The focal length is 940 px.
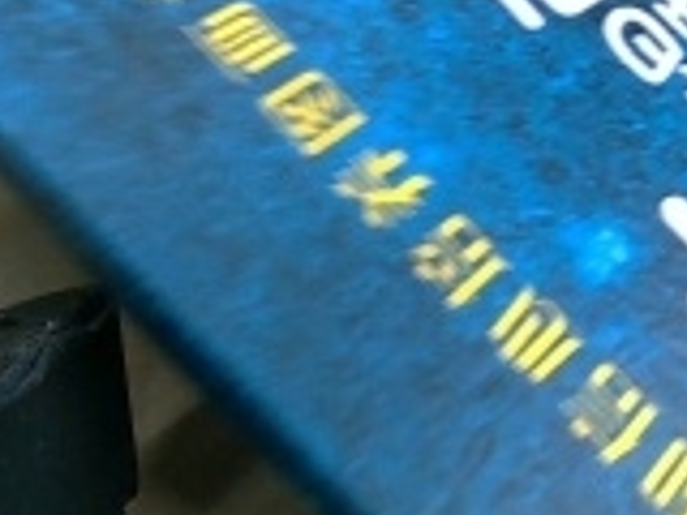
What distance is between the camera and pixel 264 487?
113 millimetres

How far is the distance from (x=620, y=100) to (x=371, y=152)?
30 millimetres

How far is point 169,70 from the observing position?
0.085 meters

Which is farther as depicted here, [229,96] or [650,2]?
[650,2]

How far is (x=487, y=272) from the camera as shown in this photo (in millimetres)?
82

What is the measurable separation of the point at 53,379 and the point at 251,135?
26 mm

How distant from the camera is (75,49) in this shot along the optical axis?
0.084m

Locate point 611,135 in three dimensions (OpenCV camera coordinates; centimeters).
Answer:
(2.8, -1.3, 9.3)

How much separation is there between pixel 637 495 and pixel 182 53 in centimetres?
5.5

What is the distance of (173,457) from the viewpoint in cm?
11.3

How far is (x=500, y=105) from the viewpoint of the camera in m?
0.092

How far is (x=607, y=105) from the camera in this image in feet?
0.313

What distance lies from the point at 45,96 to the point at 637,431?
0.057 meters

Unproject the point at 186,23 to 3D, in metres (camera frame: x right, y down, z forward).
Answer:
(-0.014, -0.021, 0.088)

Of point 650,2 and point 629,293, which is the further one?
point 650,2

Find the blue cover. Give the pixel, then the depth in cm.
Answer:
(624, 126), 9.4 cm

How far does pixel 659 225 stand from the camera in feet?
0.293
